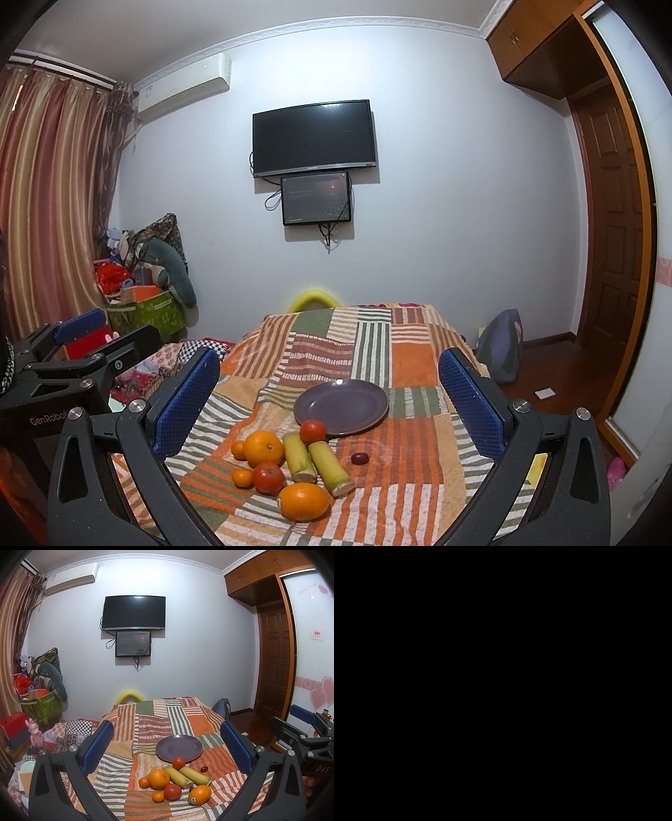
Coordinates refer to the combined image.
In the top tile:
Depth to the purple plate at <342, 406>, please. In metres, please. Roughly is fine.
I'd say 0.50 m.
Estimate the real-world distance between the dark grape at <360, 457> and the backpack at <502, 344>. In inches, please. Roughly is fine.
About 53 in apart.
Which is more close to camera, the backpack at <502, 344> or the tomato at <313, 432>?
The closer one is the tomato.
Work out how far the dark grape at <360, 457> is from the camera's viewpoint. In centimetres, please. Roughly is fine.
Estimated at 33 cm.
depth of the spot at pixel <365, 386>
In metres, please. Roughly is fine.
Its depth is about 0.54 m.
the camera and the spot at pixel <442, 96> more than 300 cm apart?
no
